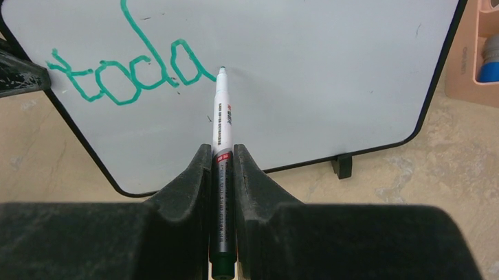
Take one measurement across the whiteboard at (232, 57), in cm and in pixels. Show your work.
Physical size ≈ 28.9 cm
Opposite edges: (49, 92), (453, 15)
Apparent size = sqrt((453 - 49)^2 + (92 - 15)^2) = 411 px
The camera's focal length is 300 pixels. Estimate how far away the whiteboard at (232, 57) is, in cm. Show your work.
Distance from the camera = focal length * physical size / apparent size = 300 * 28.9 / 411 = 21.1 cm
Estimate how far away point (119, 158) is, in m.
0.262
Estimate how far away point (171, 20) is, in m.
0.188
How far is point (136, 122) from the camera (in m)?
0.238
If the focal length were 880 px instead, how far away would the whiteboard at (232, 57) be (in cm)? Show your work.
Distance from the camera = focal length * physical size / apparent size = 880 * 28.9 / 411 = 61.9 cm
